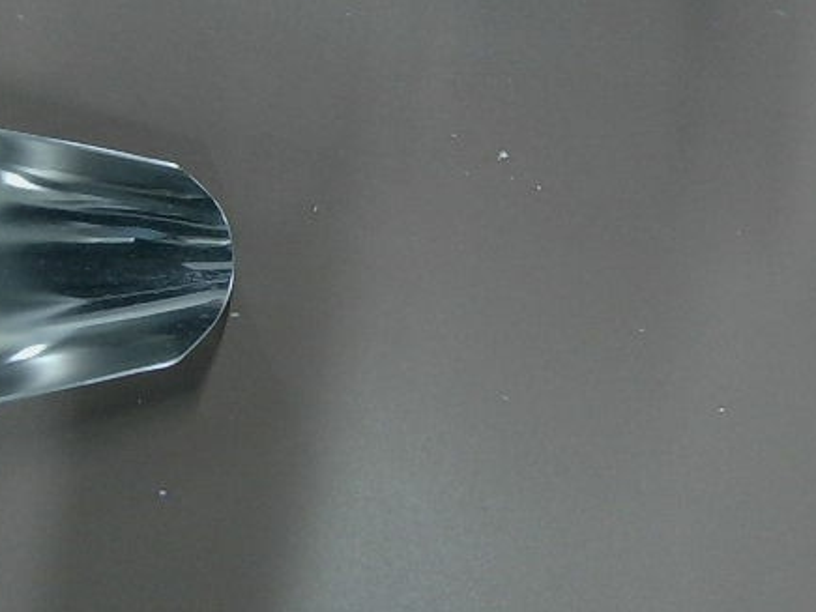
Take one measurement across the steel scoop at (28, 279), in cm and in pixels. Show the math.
True size ~ 9.1 cm
Edge pixels: (28, 135), (28, 395)
Apparent size = 395 - 135 = 260 px
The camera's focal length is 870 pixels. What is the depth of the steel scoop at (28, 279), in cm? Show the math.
Distance from the camera = focal length * true size / apparent size = 870 * 9.1 / 260 = 30.4 cm
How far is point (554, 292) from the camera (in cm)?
31.5
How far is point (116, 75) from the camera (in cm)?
32.0
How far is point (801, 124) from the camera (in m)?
0.31
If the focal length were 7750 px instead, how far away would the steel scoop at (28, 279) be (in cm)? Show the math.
Distance from the camera = focal length * true size / apparent size = 7750 * 9.1 / 260 = 271.2 cm
